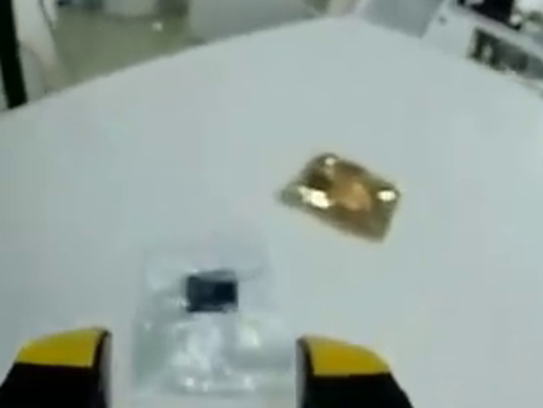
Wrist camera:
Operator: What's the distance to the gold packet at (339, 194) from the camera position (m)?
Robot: Approximately 0.220 meters
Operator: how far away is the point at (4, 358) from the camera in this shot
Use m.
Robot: Approximately 0.105 meters
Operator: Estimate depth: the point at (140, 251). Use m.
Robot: Approximately 0.164 meters
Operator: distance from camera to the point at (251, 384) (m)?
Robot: Approximately 0.126 meters
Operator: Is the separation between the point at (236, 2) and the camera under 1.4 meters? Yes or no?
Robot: No
